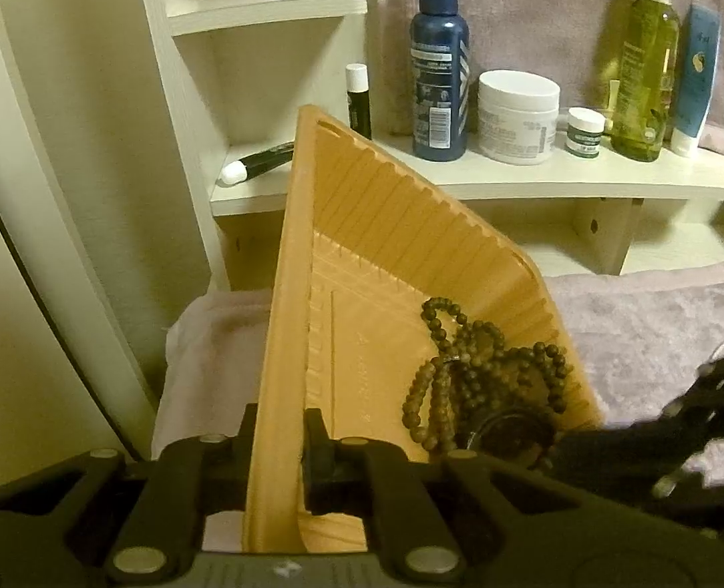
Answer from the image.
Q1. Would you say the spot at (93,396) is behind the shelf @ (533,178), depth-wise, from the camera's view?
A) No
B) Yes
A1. B) Yes

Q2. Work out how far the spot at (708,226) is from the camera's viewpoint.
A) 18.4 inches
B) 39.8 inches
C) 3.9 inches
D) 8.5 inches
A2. A) 18.4 inches

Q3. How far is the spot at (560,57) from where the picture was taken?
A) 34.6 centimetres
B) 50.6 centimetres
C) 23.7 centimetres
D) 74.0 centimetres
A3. A) 34.6 centimetres

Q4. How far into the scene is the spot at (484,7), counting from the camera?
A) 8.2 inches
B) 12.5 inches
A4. B) 12.5 inches

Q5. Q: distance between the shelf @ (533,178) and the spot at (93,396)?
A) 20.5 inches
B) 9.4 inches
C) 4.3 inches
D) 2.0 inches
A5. A) 20.5 inches

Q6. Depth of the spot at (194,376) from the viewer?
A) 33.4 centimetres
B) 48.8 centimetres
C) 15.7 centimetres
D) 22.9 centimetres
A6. A) 33.4 centimetres

